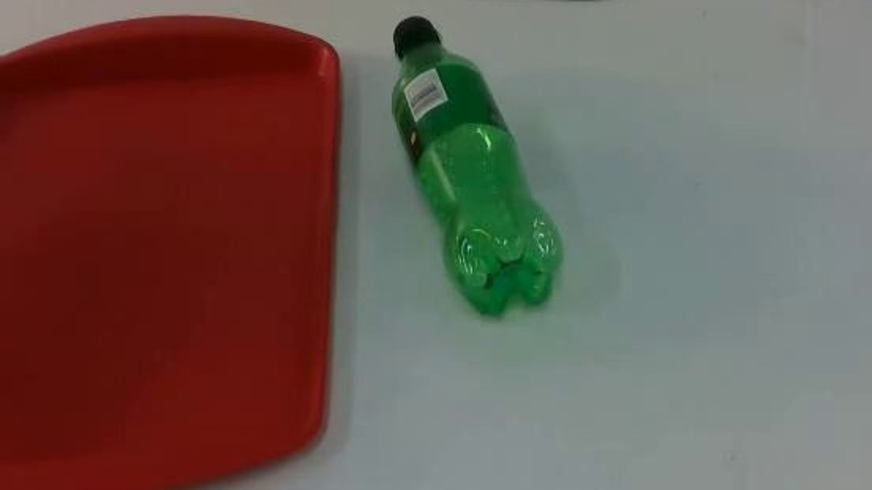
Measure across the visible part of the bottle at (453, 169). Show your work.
Physical size: about 5.7 cm
Edge pixels: (419, 184), (514, 143)
Apparent size = sqrt((514 - 419)^2 + (184 - 143)^2) = 103 px
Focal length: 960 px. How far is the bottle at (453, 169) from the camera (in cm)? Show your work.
Depth = focal length * physical size / apparent size = 960 * 5.7 / 103 = 53.1 cm
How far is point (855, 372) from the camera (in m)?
0.483
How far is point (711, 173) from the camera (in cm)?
58.6
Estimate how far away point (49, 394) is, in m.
0.493
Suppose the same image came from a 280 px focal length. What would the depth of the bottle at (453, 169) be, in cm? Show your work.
Depth = focal length * physical size / apparent size = 280 * 5.7 / 103 = 15.5 cm
